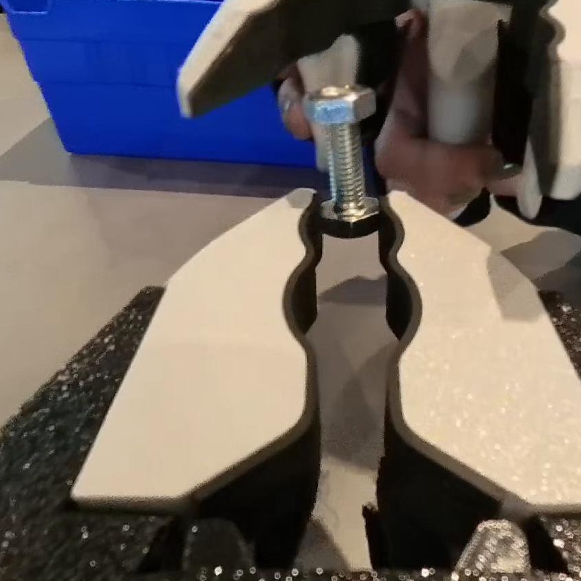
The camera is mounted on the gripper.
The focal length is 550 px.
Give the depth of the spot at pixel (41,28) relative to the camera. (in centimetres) 31.8
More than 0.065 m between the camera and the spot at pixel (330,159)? Yes.
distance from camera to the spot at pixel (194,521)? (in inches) 2.6
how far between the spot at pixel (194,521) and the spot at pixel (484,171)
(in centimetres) 15.7
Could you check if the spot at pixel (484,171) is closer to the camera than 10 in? Yes.
